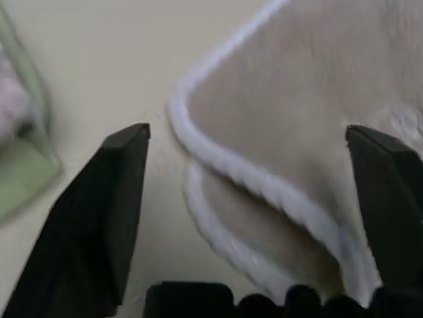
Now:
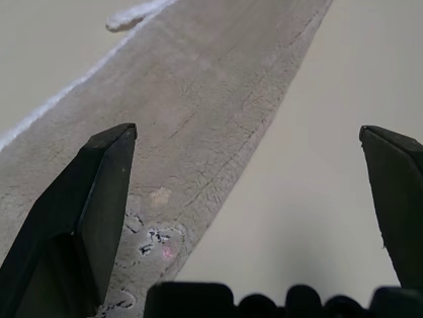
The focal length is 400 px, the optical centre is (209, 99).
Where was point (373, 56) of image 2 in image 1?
out of view
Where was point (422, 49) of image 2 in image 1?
out of view
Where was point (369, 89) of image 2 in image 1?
out of view
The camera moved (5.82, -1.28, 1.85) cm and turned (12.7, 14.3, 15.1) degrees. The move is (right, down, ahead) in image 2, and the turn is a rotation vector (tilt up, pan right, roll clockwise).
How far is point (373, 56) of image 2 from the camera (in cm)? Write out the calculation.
Same point in image 1: out of view, so can't triangulate
Depth by eye ~ 27.0 cm
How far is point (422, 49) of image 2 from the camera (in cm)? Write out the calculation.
Same point in image 1: out of view, so can't triangulate
Depth by eye ~ 27.3 cm
